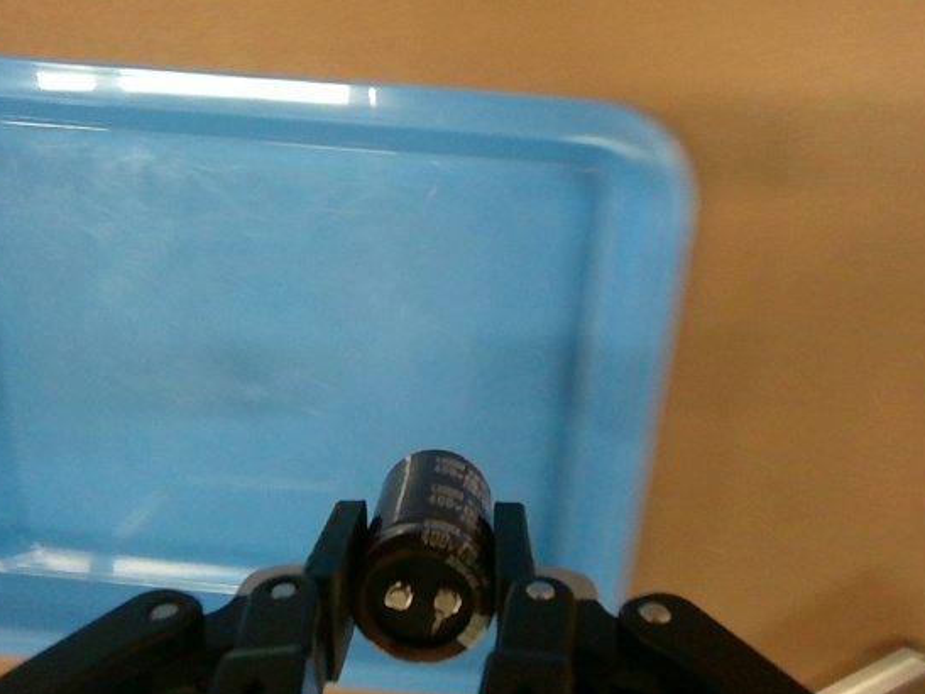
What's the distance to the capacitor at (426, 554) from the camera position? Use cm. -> Roughly 13.2 cm
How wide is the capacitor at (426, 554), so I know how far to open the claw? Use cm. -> Roughly 2.7 cm
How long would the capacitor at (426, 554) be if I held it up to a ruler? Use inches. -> Roughly 1.9 in
